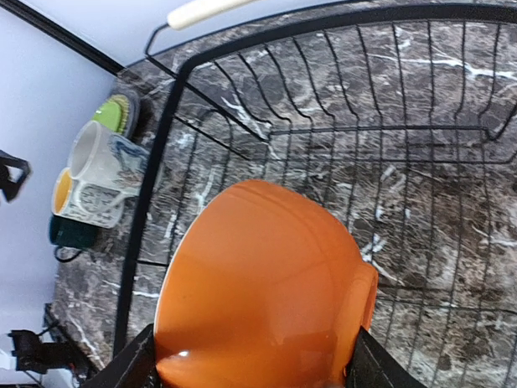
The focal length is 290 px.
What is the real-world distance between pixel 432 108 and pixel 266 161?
0.21 metres

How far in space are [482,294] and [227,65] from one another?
18.98 inches

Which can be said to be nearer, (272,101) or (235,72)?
(272,101)

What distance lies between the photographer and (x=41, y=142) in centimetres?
59.2

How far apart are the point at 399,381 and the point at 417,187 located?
243 mm

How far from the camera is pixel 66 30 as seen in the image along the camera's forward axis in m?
0.57

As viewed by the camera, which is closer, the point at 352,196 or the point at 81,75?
the point at 352,196

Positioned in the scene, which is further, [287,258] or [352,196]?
[352,196]

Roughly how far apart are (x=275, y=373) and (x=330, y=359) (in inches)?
0.70

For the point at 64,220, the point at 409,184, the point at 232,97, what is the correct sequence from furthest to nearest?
the point at 64,220, the point at 232,97, the point at 409,184

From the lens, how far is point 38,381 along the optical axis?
0.54 m

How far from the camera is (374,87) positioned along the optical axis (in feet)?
1.02

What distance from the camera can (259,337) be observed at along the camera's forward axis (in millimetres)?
75

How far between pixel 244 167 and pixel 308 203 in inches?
10.90

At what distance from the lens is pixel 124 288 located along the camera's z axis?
213 mm

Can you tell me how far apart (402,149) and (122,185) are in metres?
0.38

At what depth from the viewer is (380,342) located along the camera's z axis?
0.23 m

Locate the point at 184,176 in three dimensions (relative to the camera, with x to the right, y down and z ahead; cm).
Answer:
(-11.4, -2.7, 43.3)

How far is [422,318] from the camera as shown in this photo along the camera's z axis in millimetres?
223

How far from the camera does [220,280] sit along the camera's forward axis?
0.08m

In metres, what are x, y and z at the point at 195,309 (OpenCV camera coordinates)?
(-0.018, 0.033, 0.078)

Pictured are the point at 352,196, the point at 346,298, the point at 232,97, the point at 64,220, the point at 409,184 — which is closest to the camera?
the point at 346,298

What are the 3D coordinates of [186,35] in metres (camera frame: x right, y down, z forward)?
(-0.160, -0.355, 0.563)
